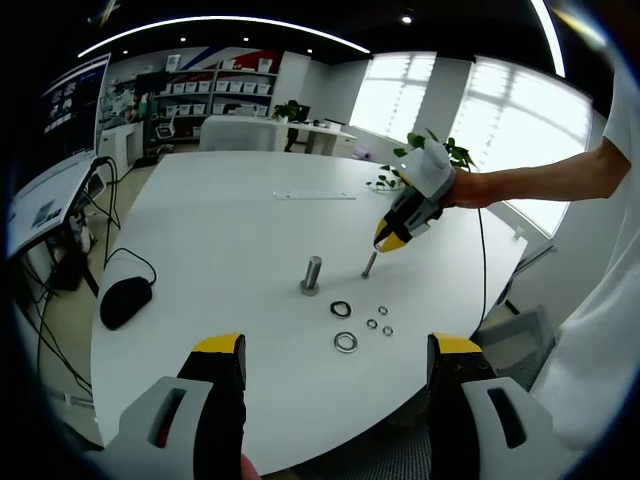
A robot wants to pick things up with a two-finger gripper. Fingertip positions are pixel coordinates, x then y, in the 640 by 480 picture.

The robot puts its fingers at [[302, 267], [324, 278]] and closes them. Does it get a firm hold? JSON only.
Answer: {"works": true}

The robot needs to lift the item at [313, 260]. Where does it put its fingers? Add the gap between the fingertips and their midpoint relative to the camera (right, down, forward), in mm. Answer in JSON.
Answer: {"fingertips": [[297, 275], [326, 273]], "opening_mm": 50, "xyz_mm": [-31, 47, 333]}

